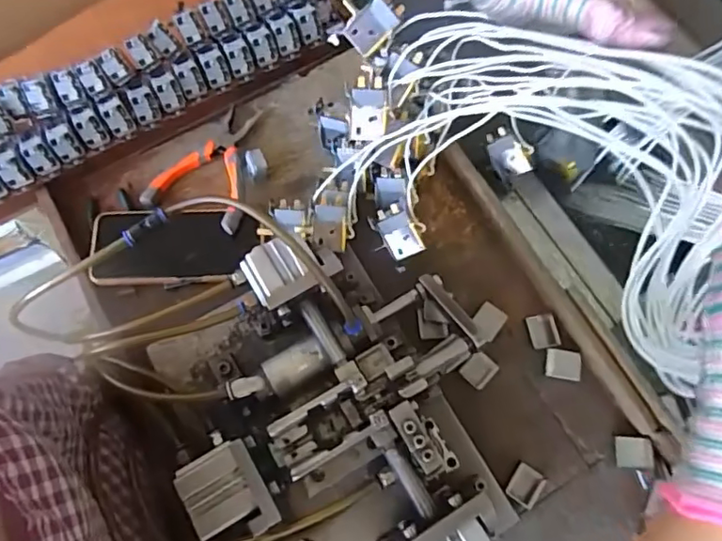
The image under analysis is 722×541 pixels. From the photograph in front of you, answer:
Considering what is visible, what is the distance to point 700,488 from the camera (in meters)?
0.203

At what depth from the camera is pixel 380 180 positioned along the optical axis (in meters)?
0.538

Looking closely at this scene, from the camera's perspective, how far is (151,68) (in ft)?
1.886

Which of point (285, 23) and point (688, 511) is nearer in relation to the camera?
point (688, 511)

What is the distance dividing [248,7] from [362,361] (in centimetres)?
39.1

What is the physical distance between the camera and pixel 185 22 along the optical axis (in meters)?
0.585

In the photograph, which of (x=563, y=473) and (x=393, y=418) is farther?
(x=563, y=473)

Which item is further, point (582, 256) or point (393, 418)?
point (582, 256)

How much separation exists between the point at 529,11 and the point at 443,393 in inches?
12.96

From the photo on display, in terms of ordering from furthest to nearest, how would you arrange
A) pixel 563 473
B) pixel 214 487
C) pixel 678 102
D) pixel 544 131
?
pixel 544 131, pixel 563 473, pixel 214 487, pixel 678 102

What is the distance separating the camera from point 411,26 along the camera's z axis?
48.5 cm

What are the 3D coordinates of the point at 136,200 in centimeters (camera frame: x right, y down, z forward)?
(-23.7, -7.4, 58.5)

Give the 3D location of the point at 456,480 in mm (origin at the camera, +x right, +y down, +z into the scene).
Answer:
(80, 178, 481)

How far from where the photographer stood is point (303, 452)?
0.452 m

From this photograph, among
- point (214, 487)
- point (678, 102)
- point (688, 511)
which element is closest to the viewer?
point (688, 511)

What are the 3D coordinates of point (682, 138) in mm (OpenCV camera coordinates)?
(194, -80, 349)

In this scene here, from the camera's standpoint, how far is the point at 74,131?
0.551 meters

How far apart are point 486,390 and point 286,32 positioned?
420 millimetres

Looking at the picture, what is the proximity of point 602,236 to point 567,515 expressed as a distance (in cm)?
31.1

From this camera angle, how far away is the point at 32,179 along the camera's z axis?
55.4 cm

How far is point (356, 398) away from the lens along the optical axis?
47.4 cm

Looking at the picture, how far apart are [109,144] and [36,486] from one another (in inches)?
15.74

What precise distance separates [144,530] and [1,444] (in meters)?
0.217
